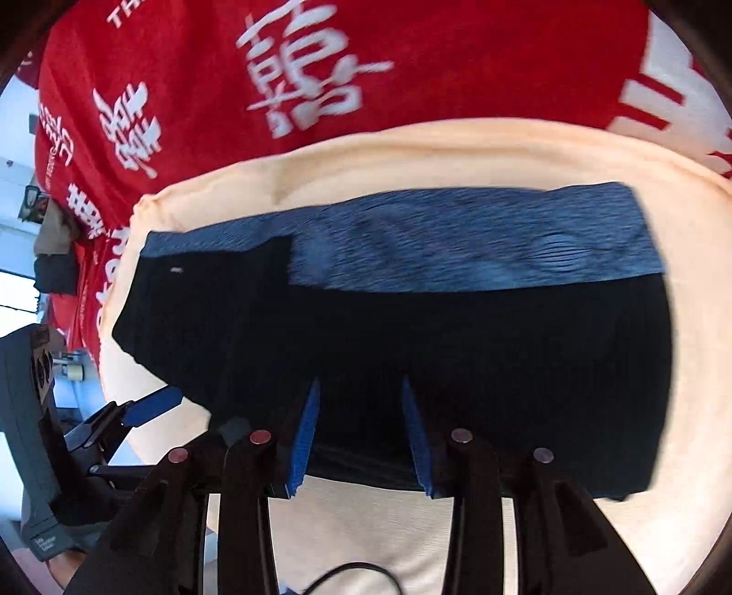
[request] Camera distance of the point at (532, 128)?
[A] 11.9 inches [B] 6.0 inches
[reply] B
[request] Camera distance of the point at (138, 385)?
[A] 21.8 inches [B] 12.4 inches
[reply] B
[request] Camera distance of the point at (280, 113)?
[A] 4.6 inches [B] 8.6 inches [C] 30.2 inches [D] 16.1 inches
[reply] B
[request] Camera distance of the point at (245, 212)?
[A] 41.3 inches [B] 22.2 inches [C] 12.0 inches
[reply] C
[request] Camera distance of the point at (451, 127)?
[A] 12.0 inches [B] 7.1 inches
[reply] B
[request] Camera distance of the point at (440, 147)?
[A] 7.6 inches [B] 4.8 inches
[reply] A
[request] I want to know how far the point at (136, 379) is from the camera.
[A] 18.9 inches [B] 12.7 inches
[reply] B
